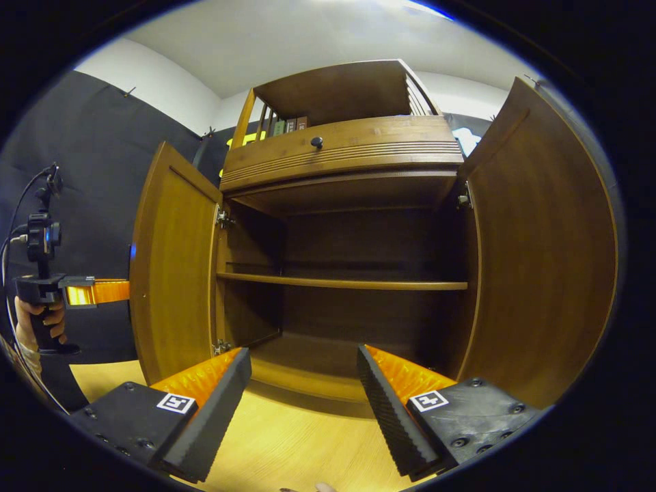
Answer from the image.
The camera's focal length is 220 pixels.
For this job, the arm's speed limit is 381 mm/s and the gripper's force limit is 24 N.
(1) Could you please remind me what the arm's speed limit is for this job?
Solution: The arm's speed limit is 381 mm/s.
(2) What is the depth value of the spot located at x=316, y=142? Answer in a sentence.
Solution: The estimated depth of the spot located at x=316, y=142 from the camera is 39.6 cm.
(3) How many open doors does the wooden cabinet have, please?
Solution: The cabinet has two open doors.
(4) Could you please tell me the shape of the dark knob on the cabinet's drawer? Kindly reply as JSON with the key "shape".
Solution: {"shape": "round"}
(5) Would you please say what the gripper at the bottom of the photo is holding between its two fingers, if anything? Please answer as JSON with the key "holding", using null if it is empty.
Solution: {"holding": null}
